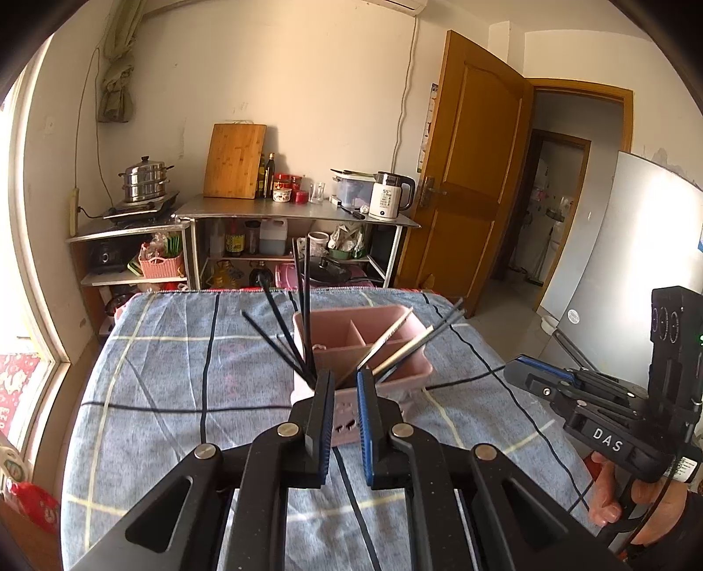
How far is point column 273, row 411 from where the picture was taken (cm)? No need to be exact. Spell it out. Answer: thirty-three centimetres
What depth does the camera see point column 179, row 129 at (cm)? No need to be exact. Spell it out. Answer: one hundred six centimetres
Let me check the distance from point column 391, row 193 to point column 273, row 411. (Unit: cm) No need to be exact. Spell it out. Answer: one hundred fifteen centimetres
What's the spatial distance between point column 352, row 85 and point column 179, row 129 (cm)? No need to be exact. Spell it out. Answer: one hundred five centimetres
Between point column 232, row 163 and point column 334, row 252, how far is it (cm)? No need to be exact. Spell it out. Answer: eighty-one centimetres
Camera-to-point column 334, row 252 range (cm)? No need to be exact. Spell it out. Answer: one hundred sixty centimetres
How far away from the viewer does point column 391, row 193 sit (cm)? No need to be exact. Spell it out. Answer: one hundred twenty-one centimetres
